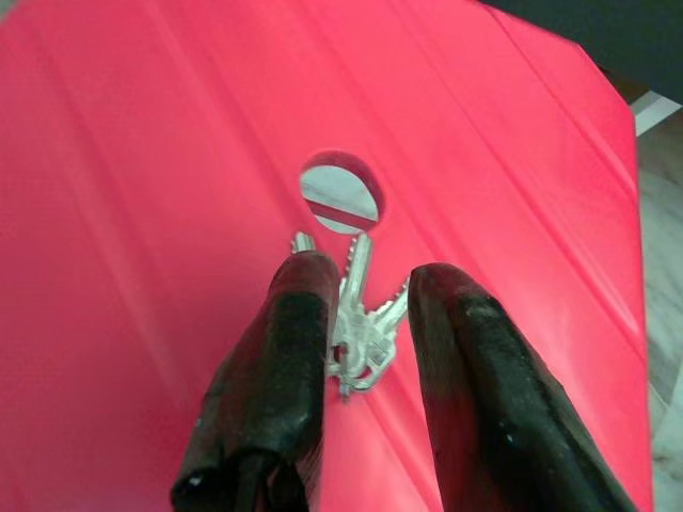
Comparing the surface at (528, 49) with the surface at (336, 180), the object at greater depth is the surface at (528, 49).
Going straight from the surface at (111, 307) to the surface at (580, 98) covers 22 centimeters.
The distance from the camera to the surface at (580, 98) is 20 centimeters.
Taking depth into account, the surface at (336, 180) and the surface at (630, 312) are 12 centimeters apart.
The surface at (448, 190) is at a depth of 16 centimeters.
